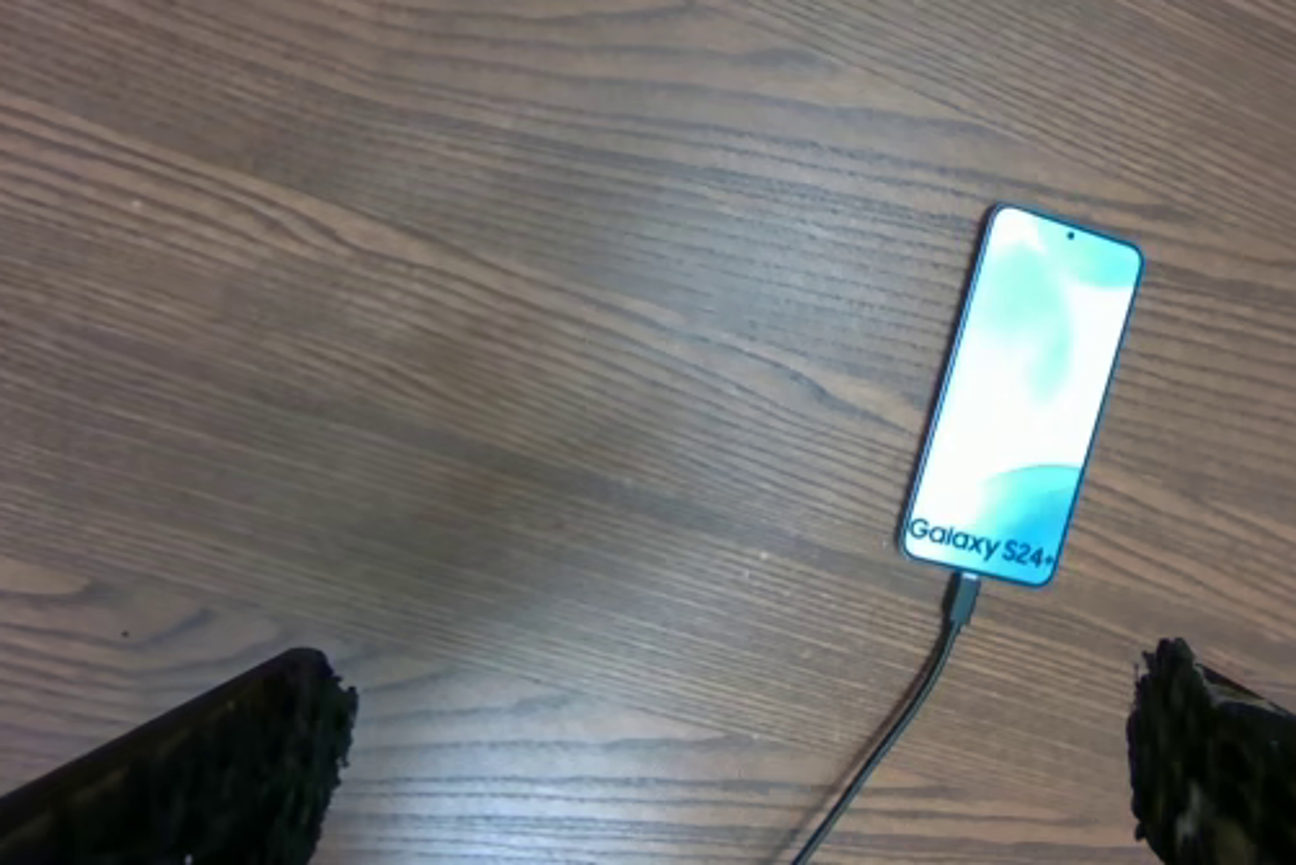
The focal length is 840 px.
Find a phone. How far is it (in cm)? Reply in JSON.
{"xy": [1054, 272], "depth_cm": 36.1}
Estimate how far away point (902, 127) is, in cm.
35.2
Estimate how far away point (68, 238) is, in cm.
29.9
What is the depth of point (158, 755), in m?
0.07
